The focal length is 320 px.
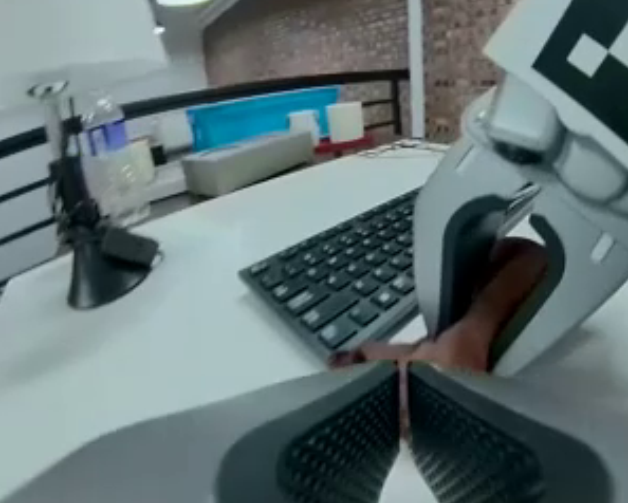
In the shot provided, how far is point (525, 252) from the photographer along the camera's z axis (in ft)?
0.49

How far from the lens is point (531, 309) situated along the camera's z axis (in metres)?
0.12

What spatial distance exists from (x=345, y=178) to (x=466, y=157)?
395 millimetres

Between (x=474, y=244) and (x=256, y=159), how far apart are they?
19.53 inches

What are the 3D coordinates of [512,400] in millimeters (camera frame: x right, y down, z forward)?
(48, 41, 69)

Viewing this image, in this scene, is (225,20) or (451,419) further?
(225,20)

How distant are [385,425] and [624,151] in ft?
0.36

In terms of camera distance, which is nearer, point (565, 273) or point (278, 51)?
point (565, 273)

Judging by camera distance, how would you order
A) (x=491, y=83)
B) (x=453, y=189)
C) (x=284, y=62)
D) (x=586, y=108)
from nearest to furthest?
(x=586, y=108) < (x=453, y=189) < (x=491, y=83) < (x=284, y=62)

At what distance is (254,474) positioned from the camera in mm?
52

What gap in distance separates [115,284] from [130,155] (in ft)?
0.93

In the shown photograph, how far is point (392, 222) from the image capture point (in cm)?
30.1

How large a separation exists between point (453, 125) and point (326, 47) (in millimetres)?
1714

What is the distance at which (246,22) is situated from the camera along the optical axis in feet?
13.37

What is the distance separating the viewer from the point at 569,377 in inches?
5.29

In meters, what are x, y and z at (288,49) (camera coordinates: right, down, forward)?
(-0.414, -2.396, 3.477)

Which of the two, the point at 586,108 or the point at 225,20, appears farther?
the point at 225,20

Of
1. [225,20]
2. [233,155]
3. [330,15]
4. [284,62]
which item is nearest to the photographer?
[233,155]

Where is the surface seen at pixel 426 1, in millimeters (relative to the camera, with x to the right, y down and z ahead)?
(742, -1886, 1856)

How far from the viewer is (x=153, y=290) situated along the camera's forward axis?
31.3cm

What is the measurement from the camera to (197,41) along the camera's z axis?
17.622ft

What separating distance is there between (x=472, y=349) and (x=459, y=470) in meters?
0.07

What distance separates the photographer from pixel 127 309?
29.0cm
